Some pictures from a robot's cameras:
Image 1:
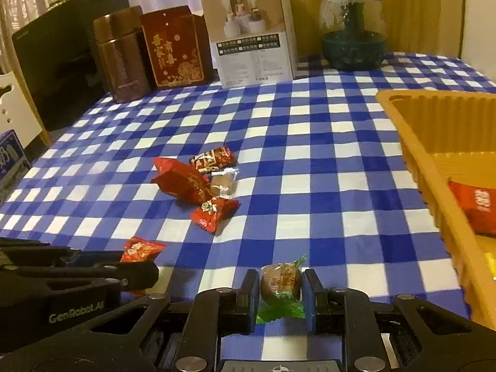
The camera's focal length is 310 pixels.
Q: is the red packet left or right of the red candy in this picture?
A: left
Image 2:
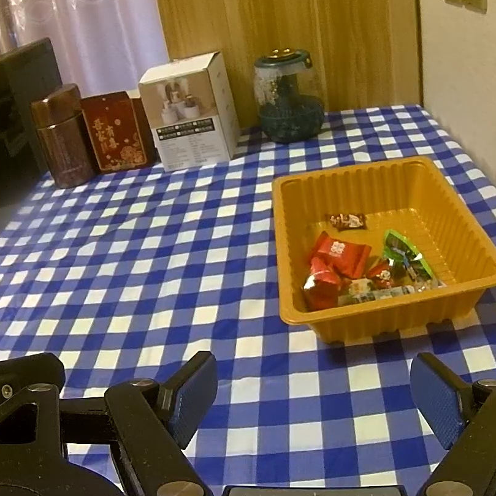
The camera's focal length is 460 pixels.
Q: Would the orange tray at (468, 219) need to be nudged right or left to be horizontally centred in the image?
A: left
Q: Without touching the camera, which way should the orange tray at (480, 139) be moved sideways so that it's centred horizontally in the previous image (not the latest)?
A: left
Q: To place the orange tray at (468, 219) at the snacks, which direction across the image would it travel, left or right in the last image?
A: left
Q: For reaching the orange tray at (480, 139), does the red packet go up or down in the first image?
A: up
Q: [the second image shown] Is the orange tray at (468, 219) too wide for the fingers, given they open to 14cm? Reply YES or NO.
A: YES.
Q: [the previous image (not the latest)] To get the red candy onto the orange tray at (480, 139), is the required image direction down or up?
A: up
